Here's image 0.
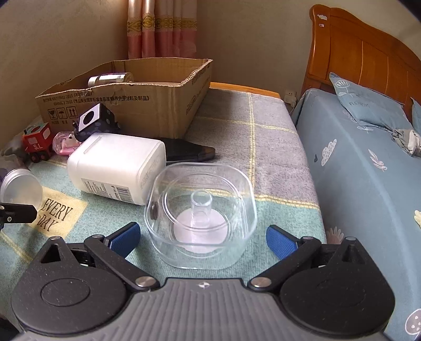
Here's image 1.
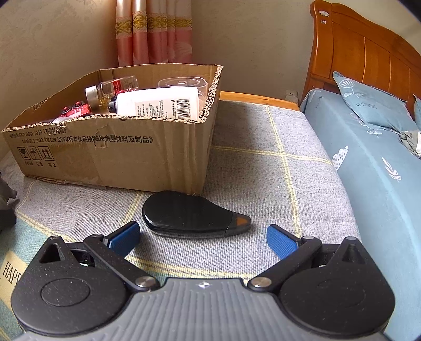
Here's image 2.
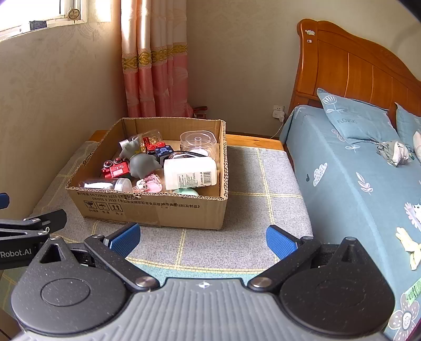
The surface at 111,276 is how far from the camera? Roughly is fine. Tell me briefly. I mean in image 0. Roughly 6 cm.
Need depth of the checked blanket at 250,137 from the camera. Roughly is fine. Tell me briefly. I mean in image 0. It's about 27 cm away.
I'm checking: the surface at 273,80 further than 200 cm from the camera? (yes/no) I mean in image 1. no
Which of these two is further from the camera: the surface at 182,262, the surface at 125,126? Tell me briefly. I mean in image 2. It's the surface at 125,126.
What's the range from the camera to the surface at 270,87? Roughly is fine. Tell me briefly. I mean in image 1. The depth is 114 cm.
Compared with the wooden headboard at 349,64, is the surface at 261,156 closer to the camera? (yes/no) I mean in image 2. yes
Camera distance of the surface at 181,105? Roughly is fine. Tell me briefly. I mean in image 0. Around 21 cm.
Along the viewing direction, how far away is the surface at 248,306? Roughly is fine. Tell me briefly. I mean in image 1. 5 cm, roughly.
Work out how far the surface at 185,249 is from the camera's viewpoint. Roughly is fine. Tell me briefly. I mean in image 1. About 14 cm.
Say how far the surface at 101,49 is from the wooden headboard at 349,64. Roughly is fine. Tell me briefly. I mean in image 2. Somewhere around 139 cm.
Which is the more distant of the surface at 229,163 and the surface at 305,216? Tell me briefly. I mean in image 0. Farther: the surface at 229,163
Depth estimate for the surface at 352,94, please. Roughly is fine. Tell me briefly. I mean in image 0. Looks like 76 cm.
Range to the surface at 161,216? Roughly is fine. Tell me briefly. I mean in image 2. 28 cm or so.
